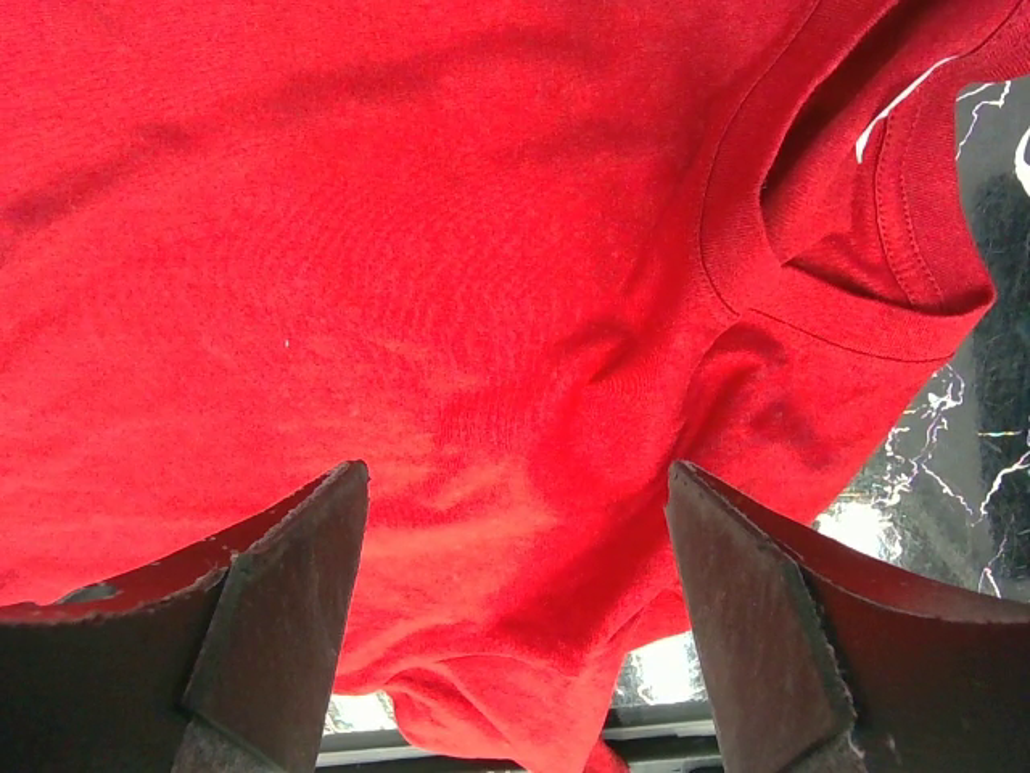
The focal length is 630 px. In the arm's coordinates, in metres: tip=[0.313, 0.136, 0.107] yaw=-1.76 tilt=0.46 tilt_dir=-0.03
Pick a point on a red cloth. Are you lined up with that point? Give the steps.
Red cloth: pixel (517, 253)
Where the gripper would land: (536, 343)
Error right in the image ≈ -0.006 m
Error up in the image ≈ 0.033 m
Image right, in the arm's axes = (cos(yaw), sin(yaw)) = (cos(-1.76), sin(-1.76)) = (-0.188, -0.982)
Image up, in the arm's axes = (-sin(yaw), cos(yaw)) = (0.982, -0.188)
Move = error right · image right + error up · image up = -0.006 · (-0.188, -0.982) + 0.033 · (0.982, -0.188) = (0.034, 0.000) m
Goal = tip + move = (0.313, 0.136) + (0.034, 0.000) = (0.347, 0.136) m
Length of the move = √(0.034² + 0.000²) = 0.034 m
Lined up (within 0.02 m)? 0.034 ≥ 0.02, so no
